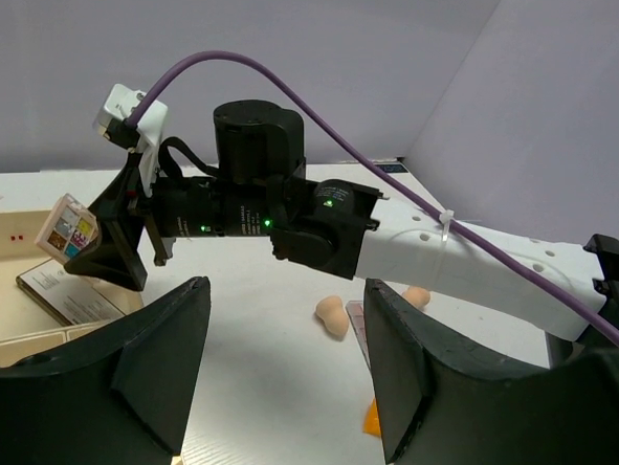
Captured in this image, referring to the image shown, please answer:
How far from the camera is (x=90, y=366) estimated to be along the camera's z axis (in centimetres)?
6.7

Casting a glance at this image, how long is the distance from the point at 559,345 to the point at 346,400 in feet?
0.850

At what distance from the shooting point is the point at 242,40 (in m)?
0.630

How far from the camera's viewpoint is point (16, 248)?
1.572 feet

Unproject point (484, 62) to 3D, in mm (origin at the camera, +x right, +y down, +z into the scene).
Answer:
(366, -356, 868)

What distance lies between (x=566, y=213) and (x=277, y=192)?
0.677 metres

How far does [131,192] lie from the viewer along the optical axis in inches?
12.54

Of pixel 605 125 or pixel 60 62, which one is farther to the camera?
pixel 605 125

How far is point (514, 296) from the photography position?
1.007 feet

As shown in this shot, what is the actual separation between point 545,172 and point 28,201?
2.877ft

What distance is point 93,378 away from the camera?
66 millimetres

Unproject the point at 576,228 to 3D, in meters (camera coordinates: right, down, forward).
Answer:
(0.492, -0.007, 0.762)

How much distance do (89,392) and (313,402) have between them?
0.463m

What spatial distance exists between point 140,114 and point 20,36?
0.331 m

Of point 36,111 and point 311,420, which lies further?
point 36,111

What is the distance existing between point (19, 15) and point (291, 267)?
470 millimetres

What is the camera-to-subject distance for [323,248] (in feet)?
1.069

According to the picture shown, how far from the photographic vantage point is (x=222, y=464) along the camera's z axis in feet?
1.336

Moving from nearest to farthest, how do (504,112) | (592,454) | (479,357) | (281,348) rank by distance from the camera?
(592,454)
(479,357)
(281,348)
(504,112)

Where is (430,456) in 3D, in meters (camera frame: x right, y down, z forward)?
(0.022, 0.040, 0.073)

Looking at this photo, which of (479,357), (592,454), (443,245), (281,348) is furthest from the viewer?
(281,348)

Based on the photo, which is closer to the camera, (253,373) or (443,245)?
(443,245)

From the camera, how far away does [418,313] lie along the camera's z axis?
0.351 ft
